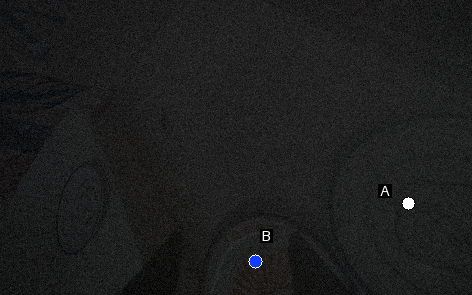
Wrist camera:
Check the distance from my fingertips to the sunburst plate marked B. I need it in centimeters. Roughly 14.1 centimeters.
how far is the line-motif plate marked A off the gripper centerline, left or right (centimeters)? Right by 17.1 centimeters.
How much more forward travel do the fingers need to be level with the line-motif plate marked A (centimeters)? Roughly 5.7 centimeters.
